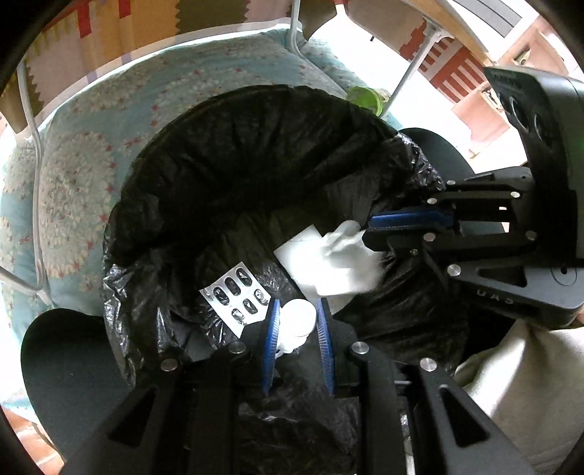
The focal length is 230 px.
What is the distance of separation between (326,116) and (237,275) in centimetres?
18.1

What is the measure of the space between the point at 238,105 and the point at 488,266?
0.535 feet

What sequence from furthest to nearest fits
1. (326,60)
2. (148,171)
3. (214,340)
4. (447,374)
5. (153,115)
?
(326,60), (153,115), (214,340), (148,171), (447,374)

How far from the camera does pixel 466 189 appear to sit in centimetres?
12.1

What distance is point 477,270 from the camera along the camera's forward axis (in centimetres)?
7.9

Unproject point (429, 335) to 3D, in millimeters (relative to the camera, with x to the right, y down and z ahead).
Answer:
(105, 69, 148)

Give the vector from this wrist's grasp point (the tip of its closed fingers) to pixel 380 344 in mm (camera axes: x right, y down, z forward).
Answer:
(77, 52, 54)

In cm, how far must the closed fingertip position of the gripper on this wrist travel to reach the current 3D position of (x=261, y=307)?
12.0

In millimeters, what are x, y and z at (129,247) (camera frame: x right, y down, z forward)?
(-77, -1, 81)

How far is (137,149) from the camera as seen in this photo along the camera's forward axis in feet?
0.742

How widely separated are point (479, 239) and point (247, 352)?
0.390 feet

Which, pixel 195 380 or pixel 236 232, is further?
pixel 236 232

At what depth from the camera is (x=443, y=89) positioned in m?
0.275

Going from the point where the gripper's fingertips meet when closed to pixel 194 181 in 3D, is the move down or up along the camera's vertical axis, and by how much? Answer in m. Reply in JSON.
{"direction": "up", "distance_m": 0.081}

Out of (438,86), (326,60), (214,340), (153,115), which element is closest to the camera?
(214,340)

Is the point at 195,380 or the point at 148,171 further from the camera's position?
the point at 148,171

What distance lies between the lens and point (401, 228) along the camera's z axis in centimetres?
12.5

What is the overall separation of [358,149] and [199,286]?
0.204 m

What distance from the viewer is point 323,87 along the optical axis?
0.366 m

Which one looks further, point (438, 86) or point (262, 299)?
point (438, 86)

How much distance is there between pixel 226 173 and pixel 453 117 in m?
0.882

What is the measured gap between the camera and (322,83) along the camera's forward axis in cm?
37.4

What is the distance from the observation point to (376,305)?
21.1 centimetres

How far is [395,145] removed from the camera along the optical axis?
141 mm

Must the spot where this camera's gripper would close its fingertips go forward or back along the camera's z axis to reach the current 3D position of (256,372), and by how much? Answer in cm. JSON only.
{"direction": "back", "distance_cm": 6.0}

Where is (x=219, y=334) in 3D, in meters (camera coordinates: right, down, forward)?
(-0.084, 0.090, 0.217)

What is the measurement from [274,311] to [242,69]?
16.83 inches
